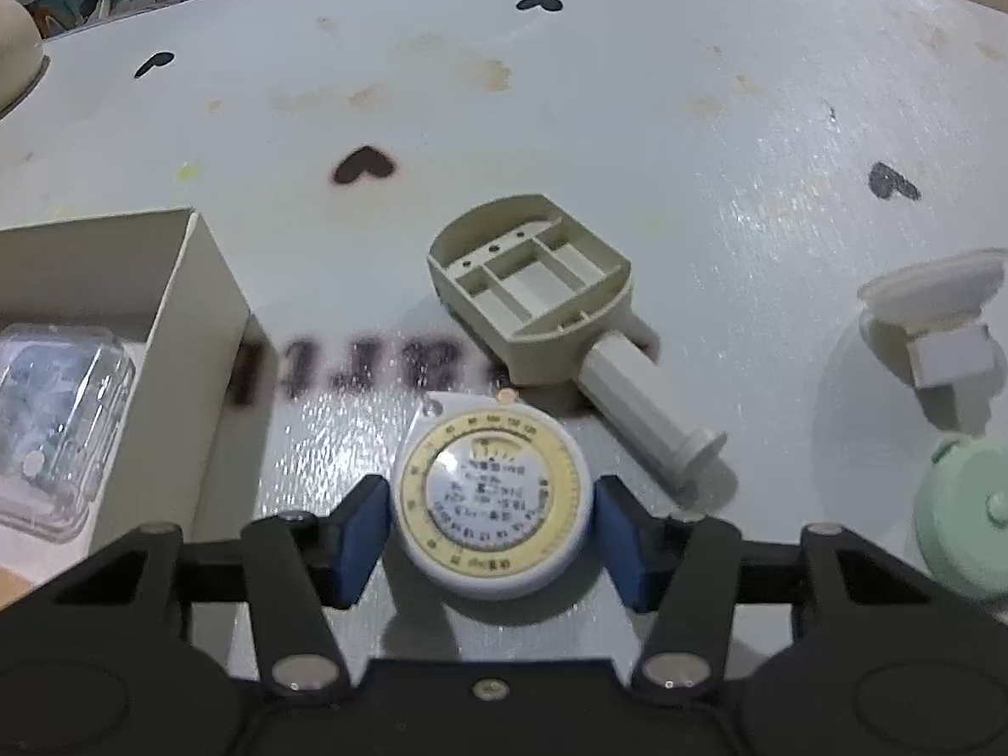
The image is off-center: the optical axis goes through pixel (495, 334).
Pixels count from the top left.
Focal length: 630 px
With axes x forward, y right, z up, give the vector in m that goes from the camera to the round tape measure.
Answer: (0.129, -0.001, -0.038)
